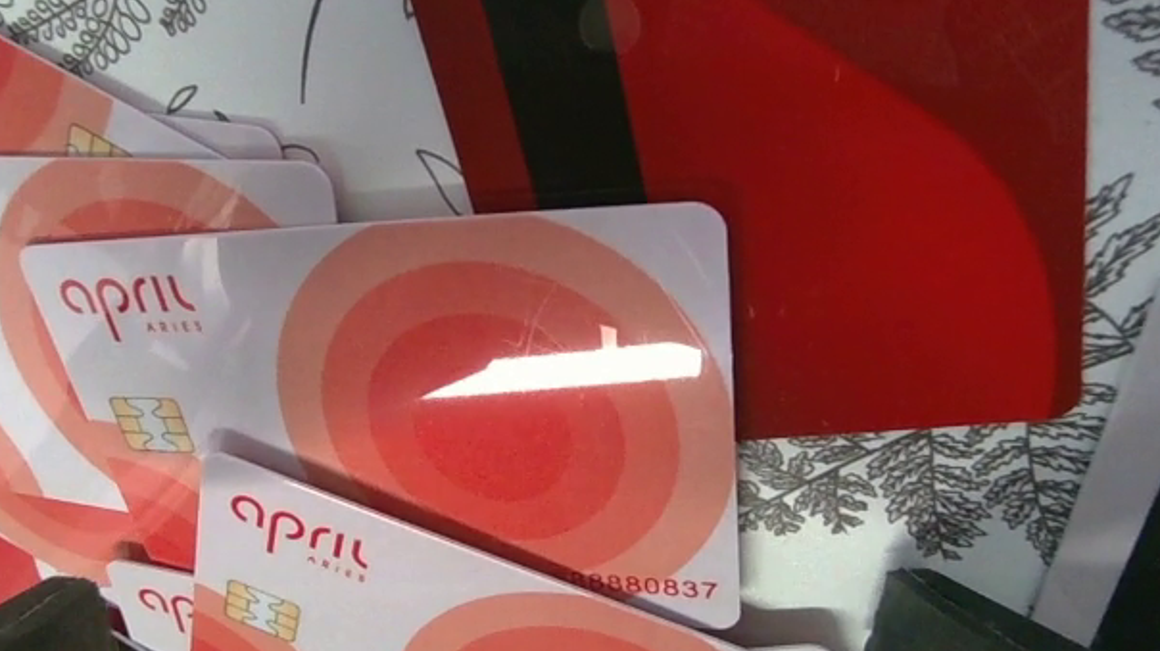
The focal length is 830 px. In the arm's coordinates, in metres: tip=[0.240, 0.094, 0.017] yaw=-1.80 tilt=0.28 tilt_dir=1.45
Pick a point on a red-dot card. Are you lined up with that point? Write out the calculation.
Red-dot card: at (469, 367)
Going straight down, the gripper lands at: (519, 564)
Error right in the picture: about -0.006 m
Error up in the picture: about 0.027 m
Picture right, in the arm's axes = (cos(yaw), sin(yaw)) = (cos(-1.80), sin(-1.80)) = (-0.227, -0.974)
Picture up, in the arm's axes = (-sin(yaw), cos(yaw)) = (0.974, -0.227)
Move = error right * picture right + error up * picture up = -0.006 * (-0.227, -0.974) + 0.027 * (0.974, -0.227) = (0.028, 0.000) m
Target = tip + move = (0.240, 0.094) + (0.028, 0.000) = (0.268, 0.094) m
Length of the move = sqrt(0.028^2 + 0.000^2) = 0.028 m
Lined up (within 0.02 m)? 0.028 >= 0.02, so no
